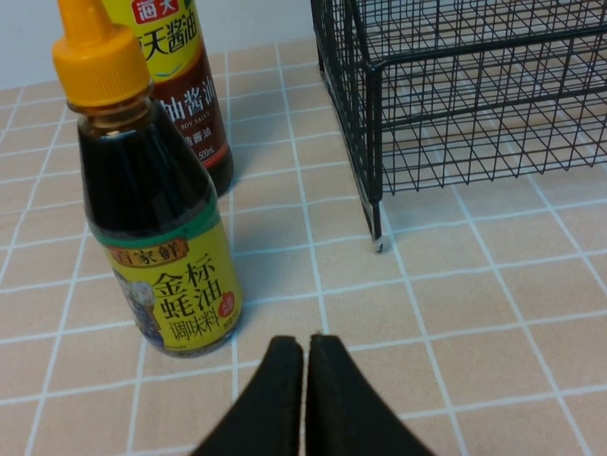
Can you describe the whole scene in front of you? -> Two dark sauce bottles with yellow and red labels stand on the left of a beige tiled surface, the nearer one with an orange cap. A black wire mesh basket or rack stands at the upper right. The dark, blurry tips of my gripper show at the bottom of the view, with nothing visibly held between them.
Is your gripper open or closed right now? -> Closed, or very nearly so
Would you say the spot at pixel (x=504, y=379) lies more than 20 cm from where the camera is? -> Yes
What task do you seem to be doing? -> Unclear; perhaps handling the sauce bottles
